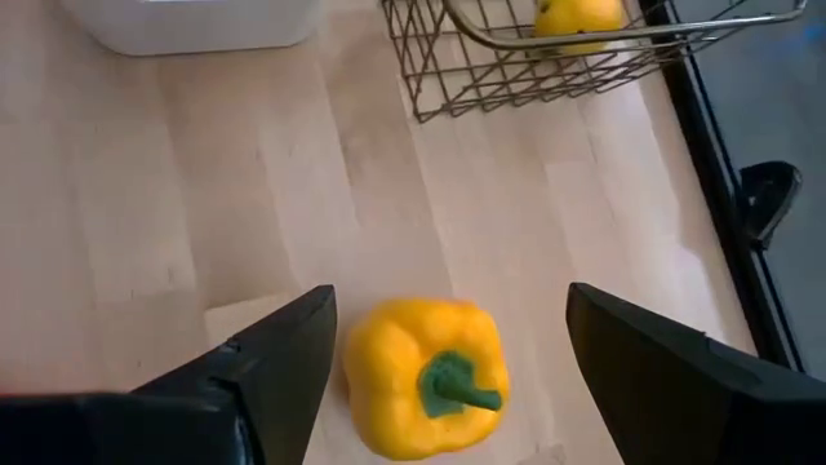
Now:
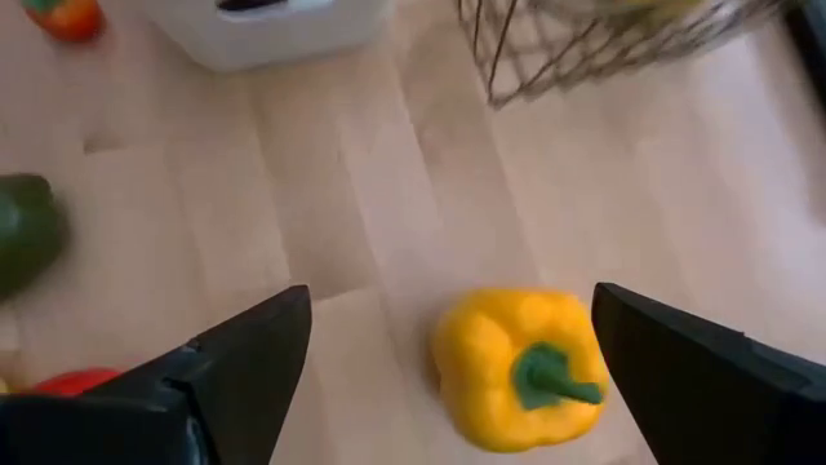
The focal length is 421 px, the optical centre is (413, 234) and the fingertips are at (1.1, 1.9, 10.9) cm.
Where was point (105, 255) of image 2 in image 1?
out of view
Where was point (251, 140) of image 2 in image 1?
[159, 131]
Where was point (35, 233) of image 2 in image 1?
out of view
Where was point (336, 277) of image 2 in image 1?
[246, 283]
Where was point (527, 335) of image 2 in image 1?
[434, 344]
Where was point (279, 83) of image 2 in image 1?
[195, 74]
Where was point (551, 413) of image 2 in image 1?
[454, 421]
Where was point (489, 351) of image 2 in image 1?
[398, 361]
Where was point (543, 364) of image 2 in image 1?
[449, 373]
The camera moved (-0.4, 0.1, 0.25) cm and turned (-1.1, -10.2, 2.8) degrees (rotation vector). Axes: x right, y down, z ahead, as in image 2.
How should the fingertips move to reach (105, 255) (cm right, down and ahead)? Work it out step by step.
Same point in image 1: out of view, so can't triangulate
Depth: about 22.9 cm
Right of the camera: about -17.0 cm
Down from the camera: about 1.1 cm
From the fingertips = (right, down, depth) - fingertips = (-17.0, 1.1, 22.9) - (1.1, 1.9, 10.9) = (-18.1, -0.8, 12.0) cm
Is that point where the fingertips would close? no
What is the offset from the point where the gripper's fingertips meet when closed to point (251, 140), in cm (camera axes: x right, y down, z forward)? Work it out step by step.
Same point in image 1: (159, 131)
Lens distortion: small
With the camera's turn undone = (159, 131) rotated by (1.1, 10.2, -2.8) degrees = (247, 141)
Disparity in x = 247 - 251 = -4 px, too small to triangulate
Depth: about 24.8 cm
Right of the camera = (x - centre x) * depth / focal length = (251 - 413) * 24.8 / 421 = -9.5 cm
Down from the camera = (y - centre y) * depth / focal length = (140 - 234) * 24.8 / 421 = -5.5 cm
From the fingertips = (right, down, depth) - fingertips = (-9.5, -5.5, 24.8) - (1.1, 1.9, 10.9) = (-10.6, -7.4, 13.9) cm
Is that point where the fingertips would close? no
